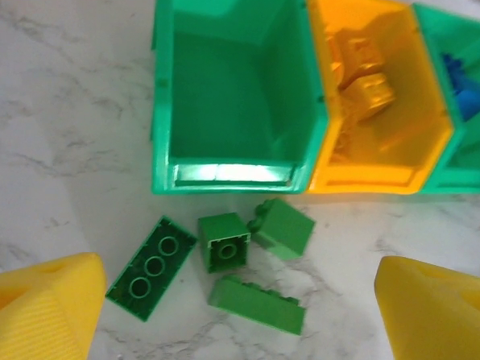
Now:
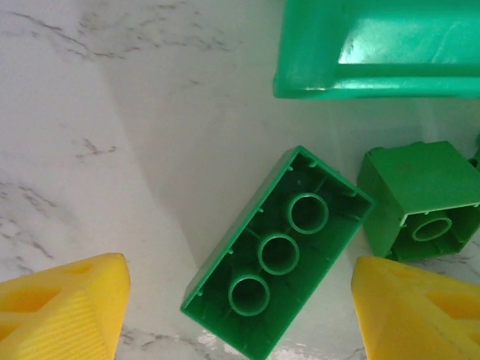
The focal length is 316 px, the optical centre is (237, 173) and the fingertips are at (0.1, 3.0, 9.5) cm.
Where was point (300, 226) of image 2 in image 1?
[165, 252]
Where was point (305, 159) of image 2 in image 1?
[167, 221]
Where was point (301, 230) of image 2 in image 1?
[165, 254]
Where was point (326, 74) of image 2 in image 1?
[171, 184]
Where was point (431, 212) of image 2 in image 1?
[221, 240]
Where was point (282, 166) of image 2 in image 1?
[156, 224]
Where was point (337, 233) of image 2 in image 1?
[182, 254]
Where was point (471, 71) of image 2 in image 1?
[233, 182]
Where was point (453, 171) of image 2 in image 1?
[232, 222]
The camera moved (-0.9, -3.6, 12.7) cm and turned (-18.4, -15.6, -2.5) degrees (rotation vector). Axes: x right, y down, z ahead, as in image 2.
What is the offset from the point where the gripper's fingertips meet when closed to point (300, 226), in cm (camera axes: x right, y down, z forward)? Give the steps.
In image 1: (165, 252)
Lens distortion: small
Corrected for the turn = (165, 252) rotated by (18.4, 15.6, 2.5) degrees = (253, 146)
Parallax in y = 146 - 226 = -80 px
Pixels from centre = 146 - 173 = -27 px
Depth = (focal length * move down - pixels from centre * move ahead) / parallax = (316 * (-3.6) - (-27) * 12.7) / (-80) = (-1137.6 - (-342.9)) / (-80) = -794.7 / (-80) = 9.9 cm
Right of the camera = (x - centre x) * depth / focal length = (300 - 237) * 9.9 / 316 = 2.0 cm
Down from the camera = (y - centre y) * depth / focal length = (226 - 173) * 9.9 / 316 = 1.7 cm
From the fingertips = (right, down, depth) - fingertips = (2.0, 1.7, 9.9) - (0.1, 3.0, 9.5) = (1.9, -1.3, 0.4) cm
If I closed now, would that point be between the fingertips? maybe
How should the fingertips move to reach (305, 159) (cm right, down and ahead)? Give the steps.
In image 1: (167, 221)
Lens distortion: small
Corrected for the turn = (167, 221) rotated by (18.4, 15.6, 2.5) degrees = (255, 117)
Parallax in x = 255 - 305 = -50 px
Pixels from centre = 255 - 237 = 18 px
Depth = (focal length * move right - pixels from centre * move ahead) / parallax = (316 * (-0.9) - 18 * 12.7) / (-50) = (-284.4 - 228.6) / (-50) = -513 / (-50) = 10.3 cm
Right of the camera = (x - centre x) * depth / focal length = (305 - 237) * 10.3 / 316 = 2.2 cm
Down from the camera = (y - centre y) * depth / focal length = (159 - 173) * 10.3 / 316 = -0.5 cm
From the fingertips = (right, down, depth) - fingertips = (2.2, -0.5, 10.3) - (0.1, 3.0, 9.5) = (2.1, -3.5, 0.8) cm
If I closed now, would that point be between the fingertips? no
